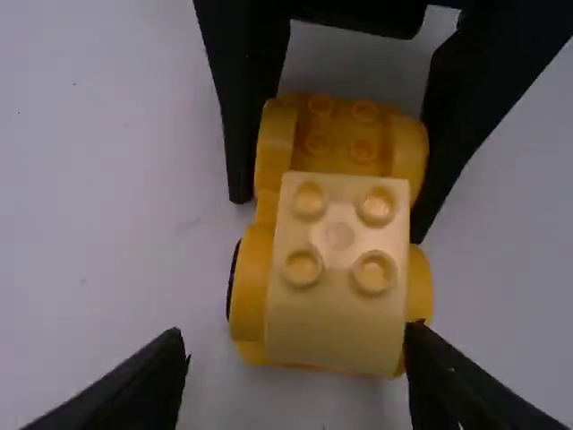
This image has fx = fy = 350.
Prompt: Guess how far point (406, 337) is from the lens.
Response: 9cm

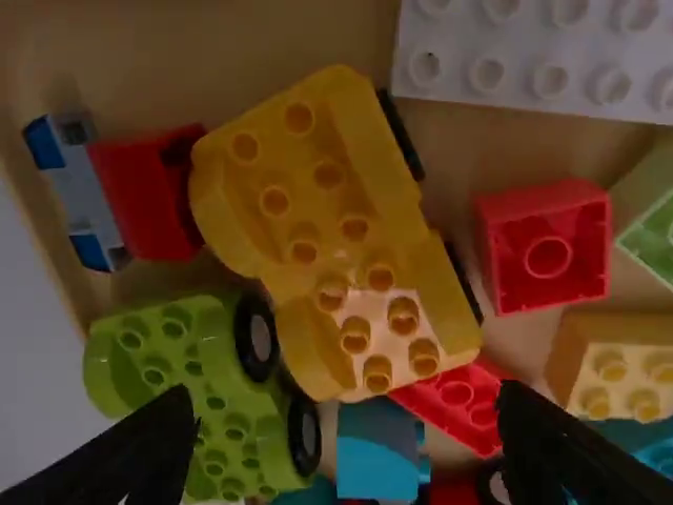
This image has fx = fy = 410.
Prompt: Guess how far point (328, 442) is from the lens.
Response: 18cm

